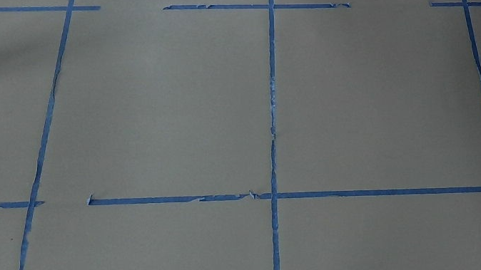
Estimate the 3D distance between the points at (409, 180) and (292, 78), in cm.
28.6
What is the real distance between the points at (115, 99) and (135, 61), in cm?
8.5
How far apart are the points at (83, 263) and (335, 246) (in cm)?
40.1
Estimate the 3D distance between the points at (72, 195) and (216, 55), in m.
0.36
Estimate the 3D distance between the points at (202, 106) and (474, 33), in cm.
55.9
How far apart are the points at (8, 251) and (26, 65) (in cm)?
34.7
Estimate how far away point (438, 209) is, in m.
0.84
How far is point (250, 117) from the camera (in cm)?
89.6
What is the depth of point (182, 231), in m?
0.81
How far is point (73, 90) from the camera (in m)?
0.90
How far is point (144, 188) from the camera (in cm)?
83.4
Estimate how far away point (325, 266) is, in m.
0.79
